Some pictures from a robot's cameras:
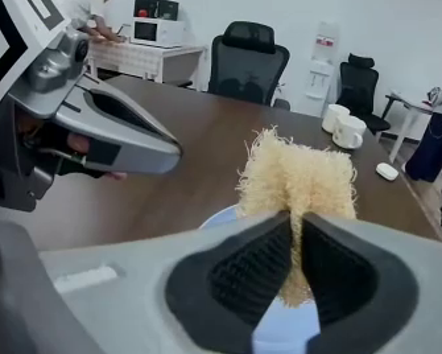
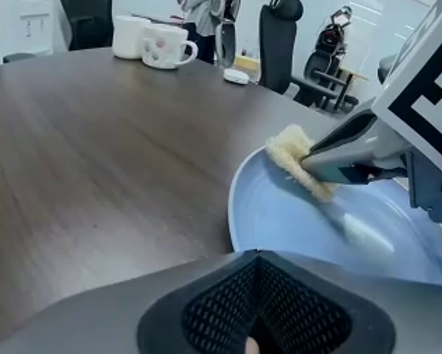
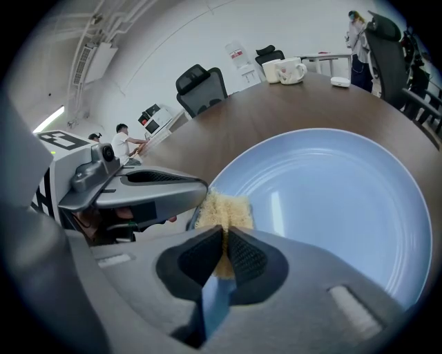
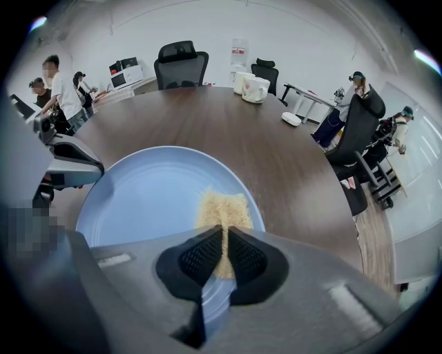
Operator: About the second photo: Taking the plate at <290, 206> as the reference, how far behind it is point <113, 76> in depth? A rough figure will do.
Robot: 17 cm
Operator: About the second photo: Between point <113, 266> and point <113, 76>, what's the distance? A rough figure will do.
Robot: 36 cm
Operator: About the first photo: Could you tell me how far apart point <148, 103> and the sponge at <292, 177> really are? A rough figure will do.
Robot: 74 cm
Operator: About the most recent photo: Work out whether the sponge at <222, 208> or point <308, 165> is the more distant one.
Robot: Point <308, 165>
